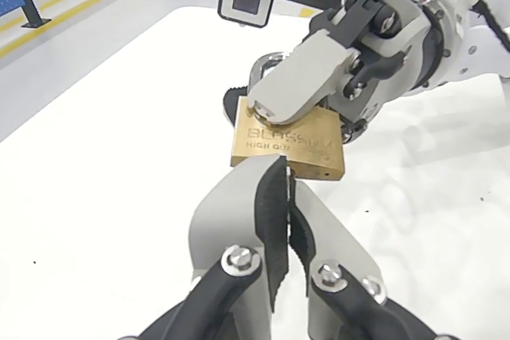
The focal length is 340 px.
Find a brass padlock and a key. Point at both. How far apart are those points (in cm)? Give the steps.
Brass padlock: at (287, 143), depth ≈ 13.0 cm
Key: at (289, 173), depth ≈ 13.2 cm
Gap across the image ≈ 1.2 cm
Depth gap = 13.2 − 13.0 = 0.2 cm
Total distance = √(gap across the image² + depth gap²) = √(1.2² + 0.2²) = 1.2 cm
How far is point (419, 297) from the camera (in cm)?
26.2
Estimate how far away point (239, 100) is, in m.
0.14
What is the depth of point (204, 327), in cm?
7.5
